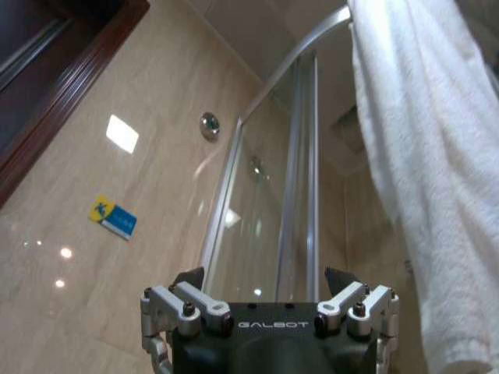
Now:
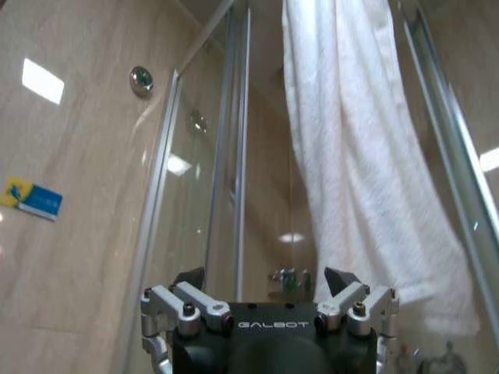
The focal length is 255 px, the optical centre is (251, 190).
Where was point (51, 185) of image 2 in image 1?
[129, 208]
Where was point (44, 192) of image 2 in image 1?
[123, 213]
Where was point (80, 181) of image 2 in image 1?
[152, 207]
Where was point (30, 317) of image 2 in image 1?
[99, 328]
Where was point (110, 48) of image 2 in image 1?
[186, 97]
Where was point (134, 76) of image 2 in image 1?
[204, 121]
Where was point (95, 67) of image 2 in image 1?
[173, 111]
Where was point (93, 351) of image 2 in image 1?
out of view
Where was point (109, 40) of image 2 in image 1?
[185, 90]
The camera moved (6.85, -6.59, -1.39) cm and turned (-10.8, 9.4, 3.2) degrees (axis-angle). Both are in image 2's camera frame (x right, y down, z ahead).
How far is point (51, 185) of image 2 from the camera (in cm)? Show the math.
Match in image 1: (129, 208)
Lens distortion: small
Without the rotation = (129, 208) rotated by (10.8, -9.4, -3.2) degrees = (72, 168)
Disparity in x = 72 - 51 = 21 px
Pixels from centre = 72 - 251 = -179 px
Depth = (focal length × move right - pixels from centre × move ahead) / disparity = (255 × 6.85 - (-179) × (-1.39)) / 21 = (1746.75 - 248.81) / 21 = 1497.94 / 21 = 71.3 cm
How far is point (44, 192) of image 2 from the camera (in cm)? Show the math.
Match in image 1: (123, 213)
Lens distortion: small, but non-square pixels can throw off triangulation
Estimated depth ≈ 70.7 cm
